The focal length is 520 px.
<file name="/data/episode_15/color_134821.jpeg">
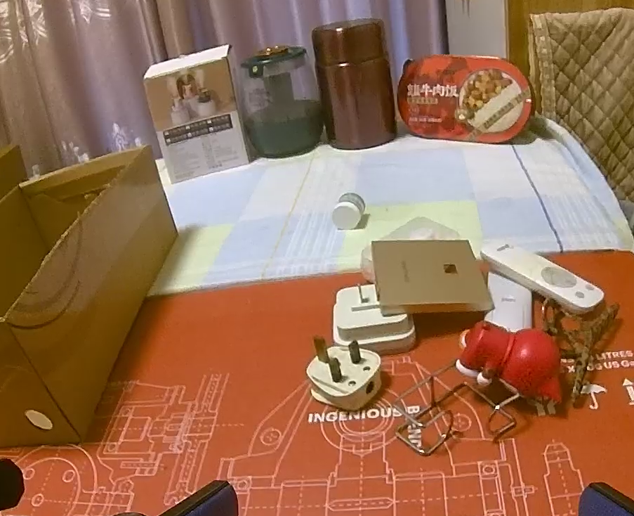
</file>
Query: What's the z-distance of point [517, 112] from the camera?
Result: ~69.8 centimetres
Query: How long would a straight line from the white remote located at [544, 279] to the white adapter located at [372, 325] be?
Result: ~15.3 centimetres
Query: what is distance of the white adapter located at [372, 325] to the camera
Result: ~39.7 centimetres
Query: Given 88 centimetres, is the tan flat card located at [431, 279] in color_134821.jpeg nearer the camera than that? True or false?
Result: true
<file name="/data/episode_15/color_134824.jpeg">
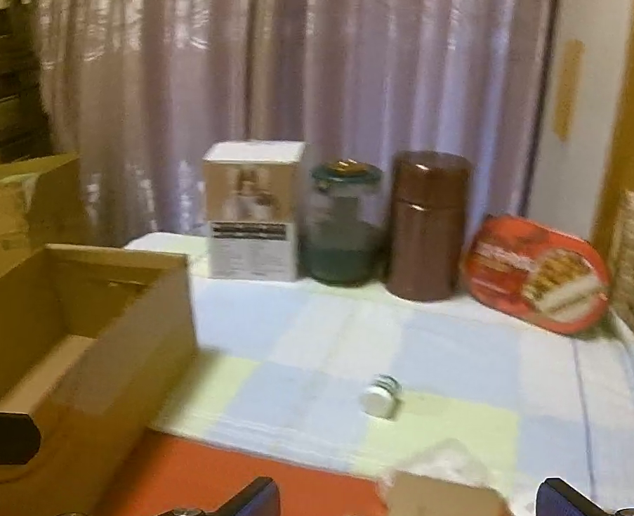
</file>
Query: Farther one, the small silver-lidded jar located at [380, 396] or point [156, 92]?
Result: point [156, 92]
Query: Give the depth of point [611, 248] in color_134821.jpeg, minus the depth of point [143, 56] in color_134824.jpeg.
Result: -123.3 centimetres
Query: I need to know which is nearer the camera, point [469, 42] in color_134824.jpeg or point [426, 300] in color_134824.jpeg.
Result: point [426, 300] in color_134824.jpeg
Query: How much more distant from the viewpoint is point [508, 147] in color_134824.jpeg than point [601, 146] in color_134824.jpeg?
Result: ~78.1 centimetres
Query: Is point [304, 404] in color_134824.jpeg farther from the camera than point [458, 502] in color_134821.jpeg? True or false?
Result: true
